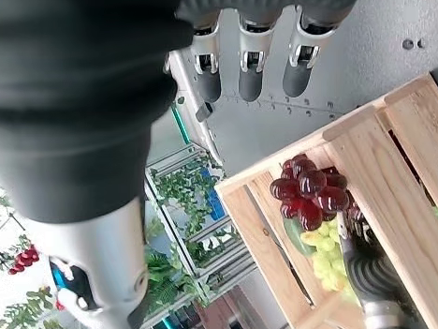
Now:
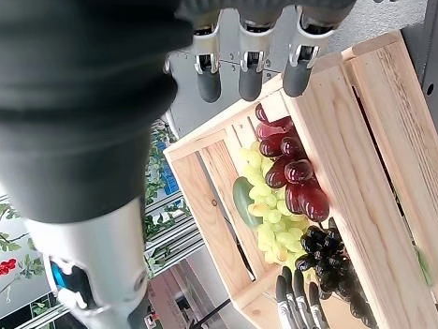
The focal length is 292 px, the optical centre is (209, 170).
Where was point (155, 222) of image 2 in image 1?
[206, 248]
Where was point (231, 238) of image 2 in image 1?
[286, 265]
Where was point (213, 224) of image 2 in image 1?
[267, 253]
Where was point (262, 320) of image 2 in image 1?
out of view
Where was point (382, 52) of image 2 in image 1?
[414, 96]
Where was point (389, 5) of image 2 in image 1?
[418, 52]
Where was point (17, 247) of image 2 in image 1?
hidden
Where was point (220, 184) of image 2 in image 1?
[269, 213]
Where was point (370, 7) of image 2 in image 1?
[399, 53]
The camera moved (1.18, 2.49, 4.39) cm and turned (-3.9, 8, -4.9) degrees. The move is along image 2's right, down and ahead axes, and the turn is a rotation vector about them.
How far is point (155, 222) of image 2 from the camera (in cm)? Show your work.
In image 1: (206, 248)
Lens distortion: small
Without the rotation = (206, 248) rotated by (3.9, -8, 4.9) degrees = (159, 226)
Shift in x = 159 - 155 = 4 px, too small to triangulate
Depth ≈ 144.7 cm
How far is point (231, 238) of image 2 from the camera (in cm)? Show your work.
In image 1: (286, 265)
Lens distortion: small
Without the rotation = (286, 265) rotated by (3.9, -8, 4.9) degrees = (236, 246)
Shift in y = 246 - 238 = 8 px, too small to triangulate
Depth ≈ 58.8 cm
